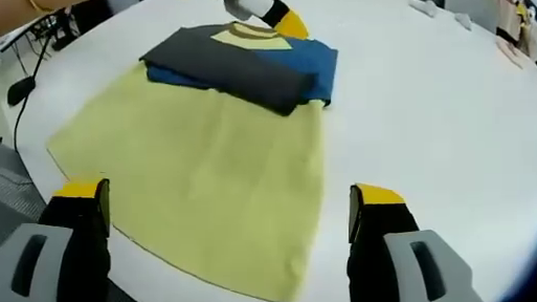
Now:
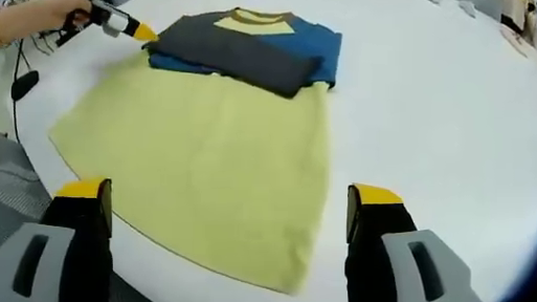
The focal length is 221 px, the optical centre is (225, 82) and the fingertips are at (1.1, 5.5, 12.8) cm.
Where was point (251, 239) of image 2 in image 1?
[248, 252]
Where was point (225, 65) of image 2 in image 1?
[222, 80]
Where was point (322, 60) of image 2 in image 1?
[319, 77]
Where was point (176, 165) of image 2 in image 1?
[173, 178]
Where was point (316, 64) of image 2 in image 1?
[312, 81]
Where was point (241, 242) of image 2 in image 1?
[237, 255]
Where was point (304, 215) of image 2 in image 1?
[299, 229]
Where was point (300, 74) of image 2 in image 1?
[297, 92]
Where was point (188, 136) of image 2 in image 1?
[186, 151]
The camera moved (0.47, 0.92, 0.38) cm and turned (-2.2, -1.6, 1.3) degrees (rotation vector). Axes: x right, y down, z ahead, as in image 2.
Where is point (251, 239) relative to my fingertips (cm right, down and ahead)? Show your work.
Match in image 1: (248, 252)
Lens distortion: too large to triangulate
Estimated depth ≈ 14.7 cm
Right of the camera ≈ 2.1 cm
Down from the camera ≈ 12.8 cm
From the fingertips = (right, down, depth) − fingertips = (2.1, 12.8, 14.7) − (1.1, 5.5, 12.8) = (1.0, 7.3, 1.9) cm
Between the fingers? no
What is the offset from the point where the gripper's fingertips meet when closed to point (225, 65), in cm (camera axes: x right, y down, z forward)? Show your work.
Match in image 1: (222, 80)
Lens distortion: small
Corrected for the turn = (222, 80) rotated by (2.2, 1.6, -1.3) degrees = (228, 72)
Parallax in y = 72 − 65 = 7 px, too small to triangulate
Estimated depth ≈ 31.9 cm
Right of the camera = (x − centre x) × depth / focal length = (225 − 225) × 31.9 / 221 = 0.0 cm
Down from the camera = (y − centre y) × depth / focal length = (65 − 82) × 31.9 / 221 = -2.5 cm
From the fingertips = (right, down, depth) − fingertips = (0.0, -2.5, 31.9) − (1.1, 5.5, 12.8) = (-1.1, -8.0, 19.1) cm
Between the fingers? no
